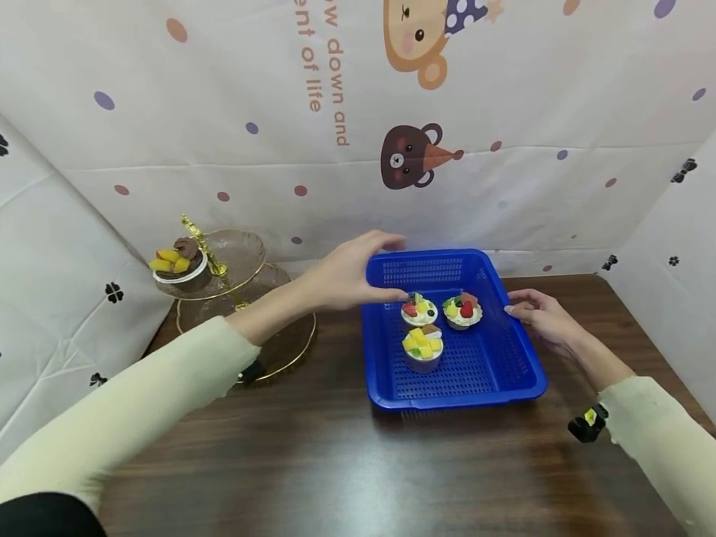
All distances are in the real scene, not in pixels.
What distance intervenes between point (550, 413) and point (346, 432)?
345 millimetres

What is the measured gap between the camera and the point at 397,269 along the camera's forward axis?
28.70 inches

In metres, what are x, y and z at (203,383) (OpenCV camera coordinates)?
(-0.147, 0.122, 0.342)

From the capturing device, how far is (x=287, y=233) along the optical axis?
2.107ft

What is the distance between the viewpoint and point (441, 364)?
0.630m

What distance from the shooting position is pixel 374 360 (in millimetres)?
542

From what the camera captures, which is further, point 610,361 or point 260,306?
point 610,361

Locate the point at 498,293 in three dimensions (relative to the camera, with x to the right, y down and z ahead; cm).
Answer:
(26.3, 5.2, 62.8)

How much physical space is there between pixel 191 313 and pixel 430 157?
1.600 ft

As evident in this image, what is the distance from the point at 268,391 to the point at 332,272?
356 mm

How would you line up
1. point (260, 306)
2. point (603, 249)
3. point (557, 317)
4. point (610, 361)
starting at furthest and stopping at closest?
point (603, 249) → point (557, 317) → point (610, 361) → point (260, 306)

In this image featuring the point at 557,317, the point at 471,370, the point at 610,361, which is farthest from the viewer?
the point at 471,370

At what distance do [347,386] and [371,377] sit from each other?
12.5 cm

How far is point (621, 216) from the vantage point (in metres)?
0.634

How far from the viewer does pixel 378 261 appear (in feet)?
2.343

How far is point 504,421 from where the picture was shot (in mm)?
562

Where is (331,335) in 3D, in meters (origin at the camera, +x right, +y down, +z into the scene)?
(-0.054, 0.151, 0.710)

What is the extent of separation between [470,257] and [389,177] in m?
0.289

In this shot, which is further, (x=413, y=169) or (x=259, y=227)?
(x=259, y=227)

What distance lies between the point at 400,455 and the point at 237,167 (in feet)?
1.754

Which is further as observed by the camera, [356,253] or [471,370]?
[471,370]

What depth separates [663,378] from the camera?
588mm

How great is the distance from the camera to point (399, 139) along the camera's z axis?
1.569ft
